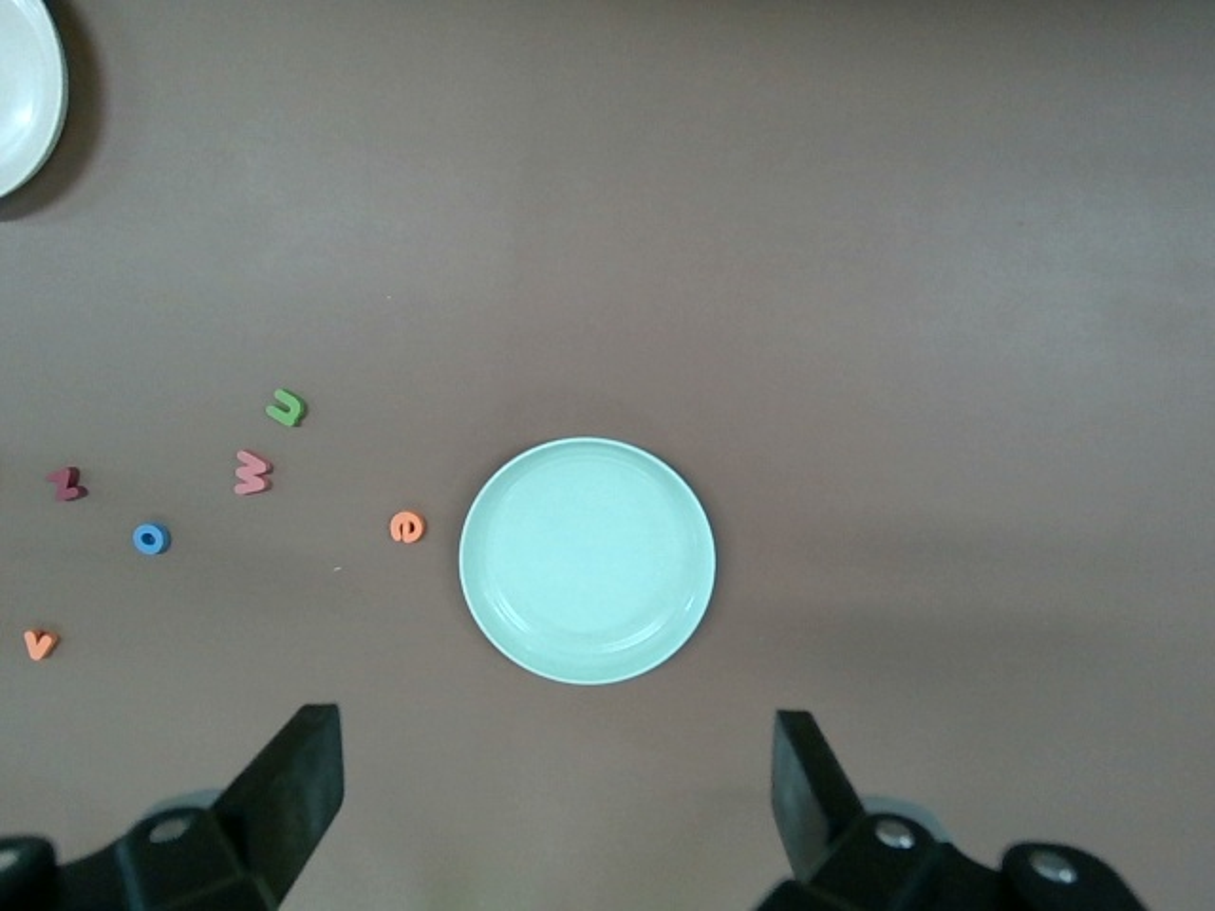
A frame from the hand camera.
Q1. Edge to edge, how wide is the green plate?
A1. 201 millimeters.

